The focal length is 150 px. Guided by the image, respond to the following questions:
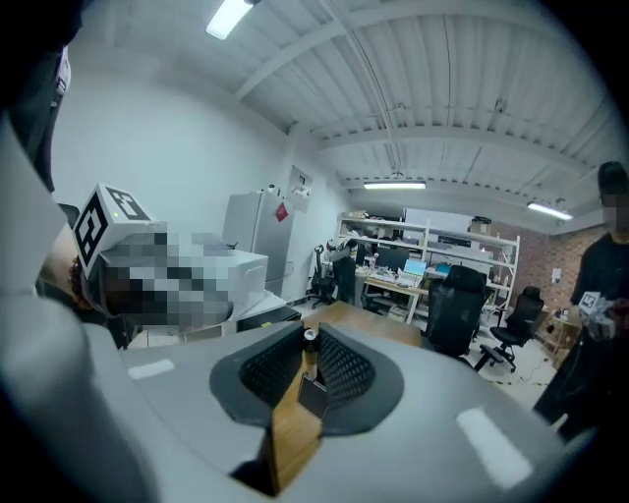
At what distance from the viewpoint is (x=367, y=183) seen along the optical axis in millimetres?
2704

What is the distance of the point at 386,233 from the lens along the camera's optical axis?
10.404 ft

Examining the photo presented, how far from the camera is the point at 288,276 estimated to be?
231.3 centimetres

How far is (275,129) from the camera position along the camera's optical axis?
1.712 m

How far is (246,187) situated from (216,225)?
22.69 inches

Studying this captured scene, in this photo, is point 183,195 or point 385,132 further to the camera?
point 385,132

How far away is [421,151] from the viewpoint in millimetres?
1867

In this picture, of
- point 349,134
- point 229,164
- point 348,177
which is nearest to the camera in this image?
point 229,164

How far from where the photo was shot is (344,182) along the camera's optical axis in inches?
137.84

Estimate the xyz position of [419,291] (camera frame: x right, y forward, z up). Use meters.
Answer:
(1.492, 1.813, -0.591)

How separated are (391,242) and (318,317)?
101.16 inches

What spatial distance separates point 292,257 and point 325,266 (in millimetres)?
947

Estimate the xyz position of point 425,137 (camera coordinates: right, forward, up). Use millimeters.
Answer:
(1414, 1352, 1440)

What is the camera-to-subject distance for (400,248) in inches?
114.05

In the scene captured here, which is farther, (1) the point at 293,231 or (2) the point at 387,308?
(2) the point at 387,308

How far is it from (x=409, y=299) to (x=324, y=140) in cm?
332.8

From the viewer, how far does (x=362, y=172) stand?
9.957ft

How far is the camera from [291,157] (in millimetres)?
1859

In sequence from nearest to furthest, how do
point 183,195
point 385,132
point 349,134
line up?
1. point 183,195
2. point 385,132
3. point 349,134

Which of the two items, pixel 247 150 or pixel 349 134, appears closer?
pixel 247 150

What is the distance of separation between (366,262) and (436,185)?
2314mm

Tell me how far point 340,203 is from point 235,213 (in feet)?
8.682

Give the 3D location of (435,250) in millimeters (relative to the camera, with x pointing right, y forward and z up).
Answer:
(2340, 2387, -4)
